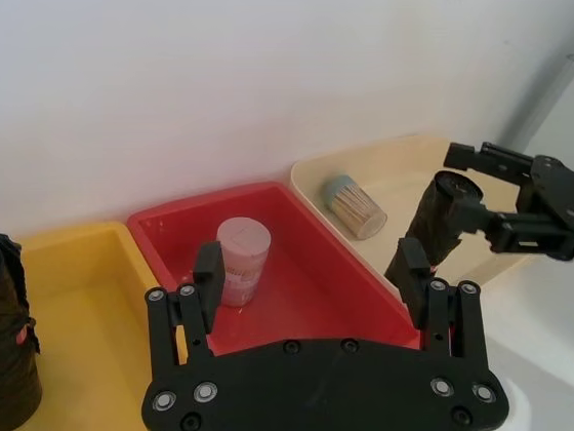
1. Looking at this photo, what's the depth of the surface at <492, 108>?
82.4 cm
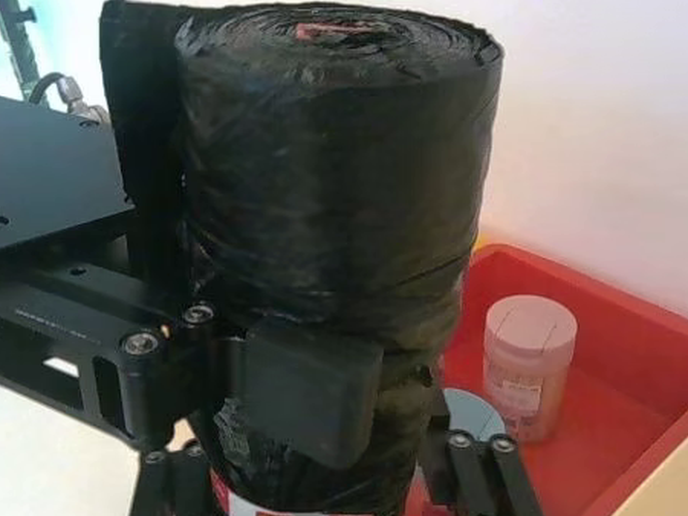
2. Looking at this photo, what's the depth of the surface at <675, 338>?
36.5 cm
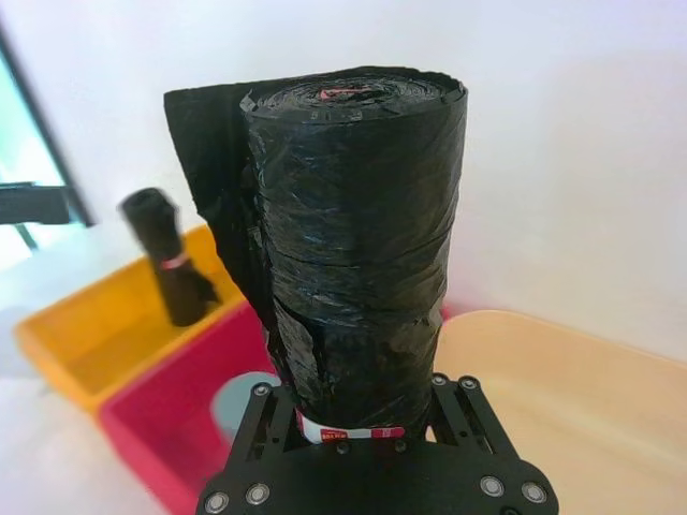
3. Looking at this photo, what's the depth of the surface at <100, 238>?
72.2 cm
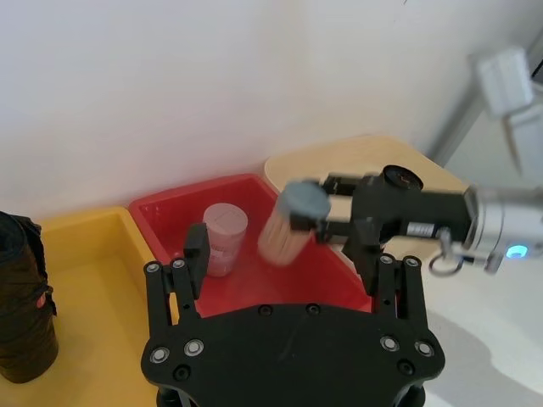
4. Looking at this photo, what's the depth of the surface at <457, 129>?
105.7 cm
